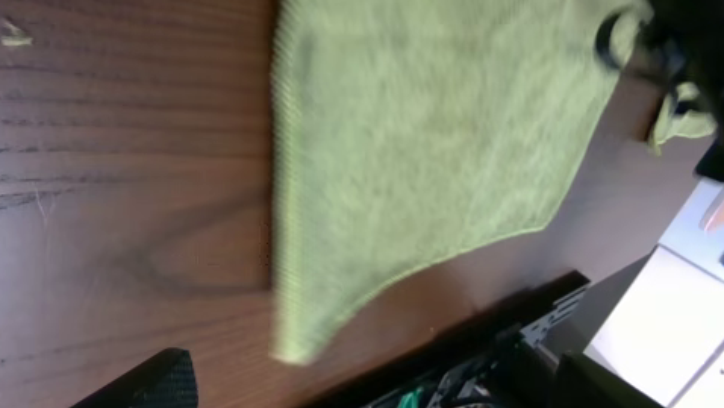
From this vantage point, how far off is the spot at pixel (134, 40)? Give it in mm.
Its depth is about 145 mm.

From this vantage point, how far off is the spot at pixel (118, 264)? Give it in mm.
Its depth is about 186 mm.

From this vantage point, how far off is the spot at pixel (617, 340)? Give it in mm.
Its depth is about 3019 mm.

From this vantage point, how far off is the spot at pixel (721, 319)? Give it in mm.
Its depth is about 2710 mm.

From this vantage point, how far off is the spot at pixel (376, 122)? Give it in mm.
Its depth is about 231 mm.

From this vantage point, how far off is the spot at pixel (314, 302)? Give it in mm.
Its depth is about 285 mm.

